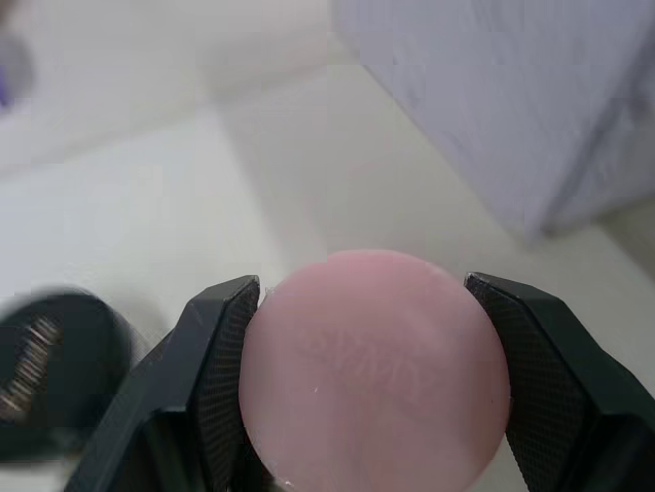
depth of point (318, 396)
~3 in
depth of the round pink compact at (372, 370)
~3 in
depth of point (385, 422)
~3 in
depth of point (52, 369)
~4 in
